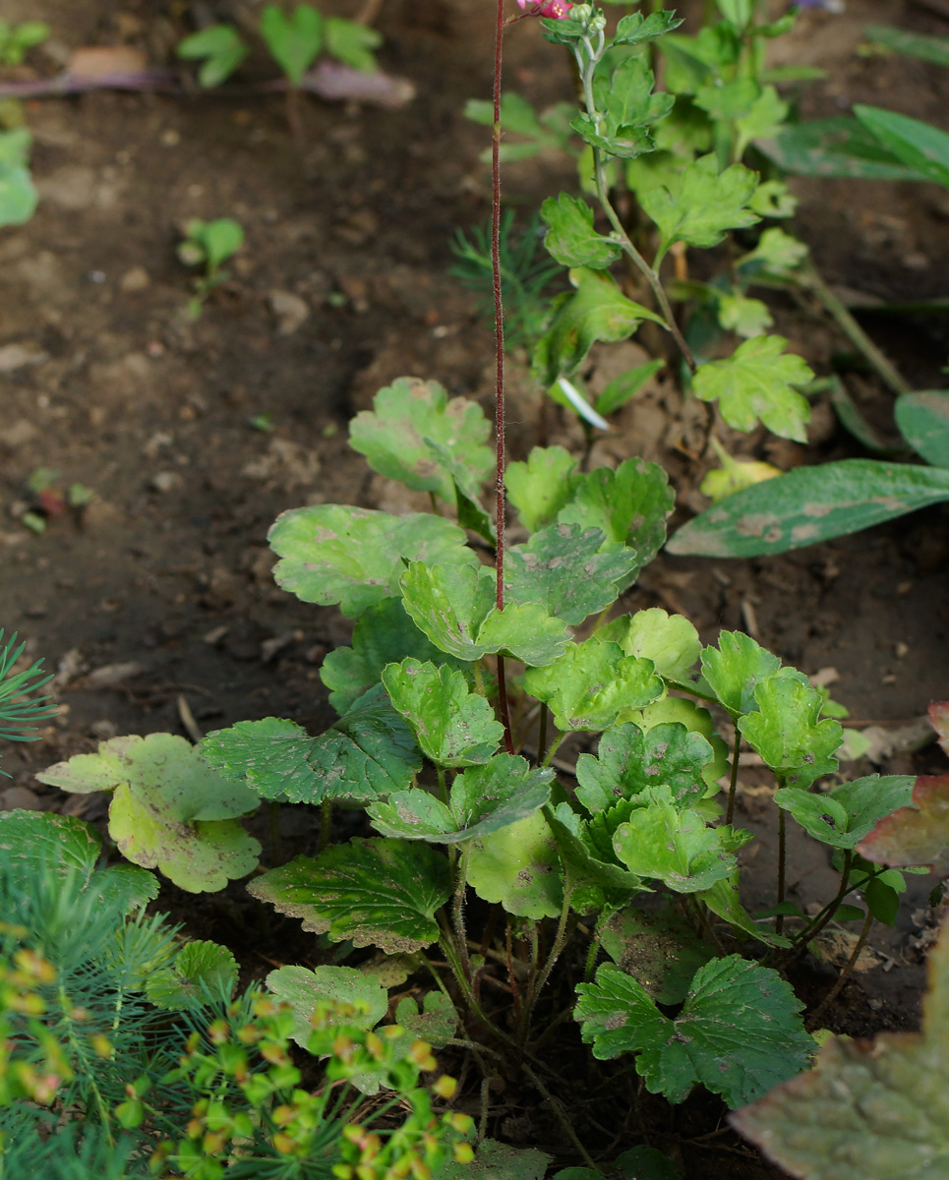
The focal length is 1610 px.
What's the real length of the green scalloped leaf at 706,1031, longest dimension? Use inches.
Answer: Around 2.3 in, longest side.
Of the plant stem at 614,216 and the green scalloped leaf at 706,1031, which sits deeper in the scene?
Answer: The plant stem, it's more distant.
